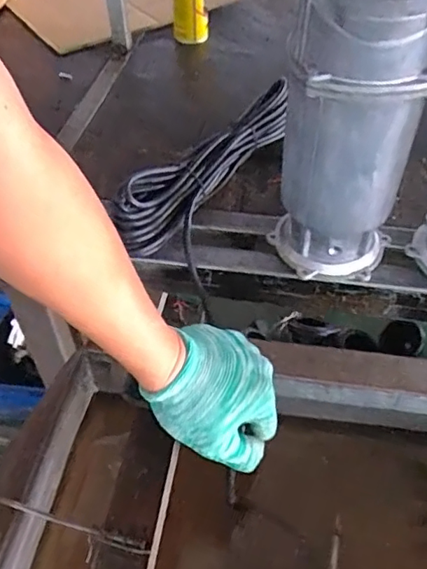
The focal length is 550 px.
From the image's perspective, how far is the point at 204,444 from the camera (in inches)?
16.72

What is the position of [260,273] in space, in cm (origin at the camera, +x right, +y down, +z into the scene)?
(5.4, -1.3, 63.4)

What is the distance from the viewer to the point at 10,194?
290 mm

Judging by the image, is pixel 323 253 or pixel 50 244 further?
pixel 323 253

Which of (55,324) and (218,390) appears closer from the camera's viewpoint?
(218,390)

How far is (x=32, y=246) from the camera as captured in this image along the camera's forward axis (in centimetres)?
31.1

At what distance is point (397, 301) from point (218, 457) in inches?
12.27

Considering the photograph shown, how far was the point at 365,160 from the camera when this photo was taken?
497 millimetres

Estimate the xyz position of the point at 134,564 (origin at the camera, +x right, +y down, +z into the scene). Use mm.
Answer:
(-58, 207, 410)

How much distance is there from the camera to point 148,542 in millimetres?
416

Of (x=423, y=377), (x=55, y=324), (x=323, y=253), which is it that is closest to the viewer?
(x=423, y=377)

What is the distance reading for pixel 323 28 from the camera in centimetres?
44.5

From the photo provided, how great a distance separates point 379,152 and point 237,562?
0.414m

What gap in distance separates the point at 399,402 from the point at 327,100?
0.953ft

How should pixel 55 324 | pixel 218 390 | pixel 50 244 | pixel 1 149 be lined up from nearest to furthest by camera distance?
pixel 1 149 < pixel 50 244 < pixel 218 390 < pixel 55 324

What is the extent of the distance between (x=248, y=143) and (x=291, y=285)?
0.748ft

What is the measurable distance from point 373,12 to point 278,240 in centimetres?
29.1

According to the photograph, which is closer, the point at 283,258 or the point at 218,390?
the point at 218,390

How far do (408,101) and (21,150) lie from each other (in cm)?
32.4

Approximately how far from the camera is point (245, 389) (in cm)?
43.7

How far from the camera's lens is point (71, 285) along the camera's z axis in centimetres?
34.3

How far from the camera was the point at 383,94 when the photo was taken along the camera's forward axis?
0.452 meters

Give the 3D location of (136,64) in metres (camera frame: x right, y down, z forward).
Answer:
(-0.153, -0.440, 1.094)
